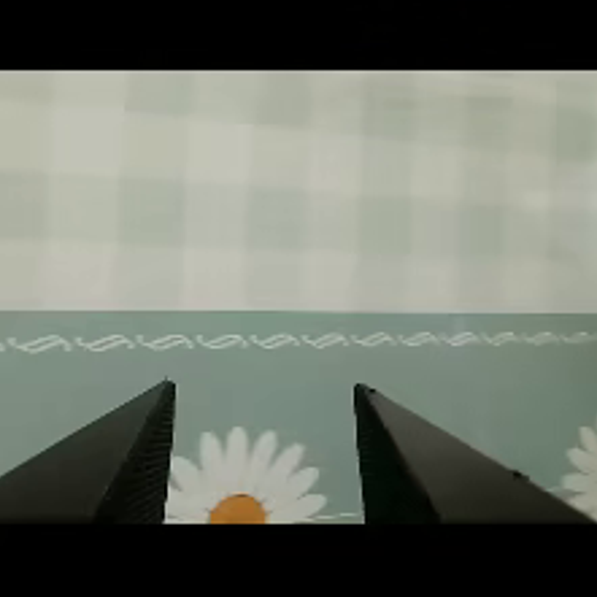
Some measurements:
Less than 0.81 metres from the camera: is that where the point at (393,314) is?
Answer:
Yes
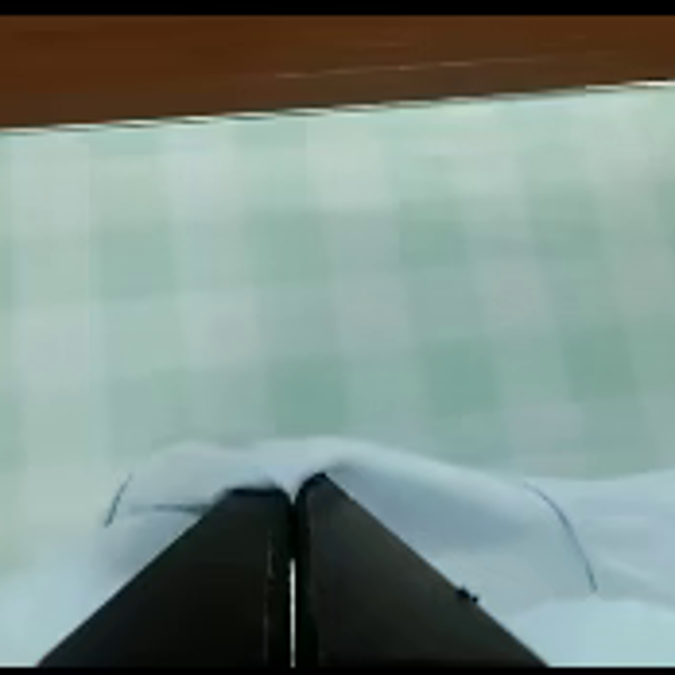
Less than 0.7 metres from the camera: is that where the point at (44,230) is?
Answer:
Yes
